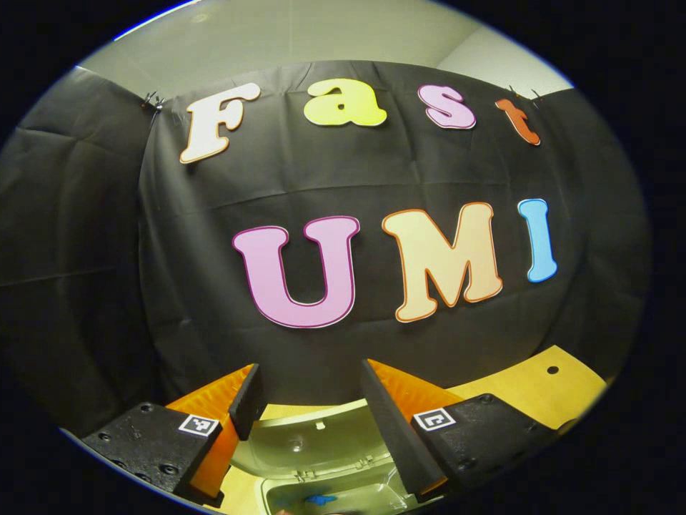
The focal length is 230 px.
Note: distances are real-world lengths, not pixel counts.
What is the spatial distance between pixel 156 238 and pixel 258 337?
1.408 feet

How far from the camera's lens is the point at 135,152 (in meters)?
0.395

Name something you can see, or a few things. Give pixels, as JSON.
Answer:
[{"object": "lid", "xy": [311, 443]}, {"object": "small blue scrap", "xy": [318, 499]}]

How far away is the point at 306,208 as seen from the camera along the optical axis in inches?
19.50

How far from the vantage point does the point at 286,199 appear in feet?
1.608

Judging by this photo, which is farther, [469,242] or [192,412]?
[469,242]

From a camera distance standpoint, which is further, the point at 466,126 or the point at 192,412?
the point at 466,126

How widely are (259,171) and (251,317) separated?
0.412 metres

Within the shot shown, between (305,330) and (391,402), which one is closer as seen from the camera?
(391,402)

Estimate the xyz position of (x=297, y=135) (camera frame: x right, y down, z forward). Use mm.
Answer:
(-102, -350, 485)

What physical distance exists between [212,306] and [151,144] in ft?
2.071

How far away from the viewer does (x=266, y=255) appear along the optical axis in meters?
0.496

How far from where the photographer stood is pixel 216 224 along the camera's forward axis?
0.483 meters

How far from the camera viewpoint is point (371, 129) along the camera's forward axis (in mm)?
503

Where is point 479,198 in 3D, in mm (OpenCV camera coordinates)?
(387, -182, 527)

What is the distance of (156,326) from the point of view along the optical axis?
0.480 metres

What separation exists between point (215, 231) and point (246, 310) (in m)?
0.236

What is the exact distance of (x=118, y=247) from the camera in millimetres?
379
